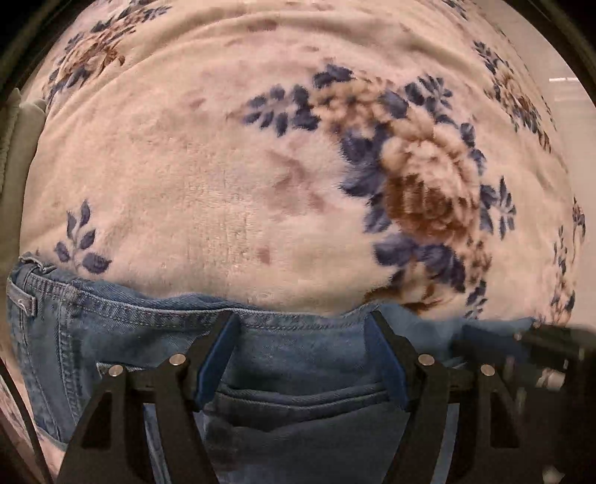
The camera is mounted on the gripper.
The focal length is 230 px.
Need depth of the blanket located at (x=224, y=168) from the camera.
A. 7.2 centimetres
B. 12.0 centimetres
B
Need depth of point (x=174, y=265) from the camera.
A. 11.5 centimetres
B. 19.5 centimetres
A
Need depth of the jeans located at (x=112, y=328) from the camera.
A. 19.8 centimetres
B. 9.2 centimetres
B
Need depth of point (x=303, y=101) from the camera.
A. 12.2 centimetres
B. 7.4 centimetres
A
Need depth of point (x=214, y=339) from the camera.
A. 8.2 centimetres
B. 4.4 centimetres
A
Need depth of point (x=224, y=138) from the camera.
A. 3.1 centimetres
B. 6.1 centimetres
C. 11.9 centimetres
C
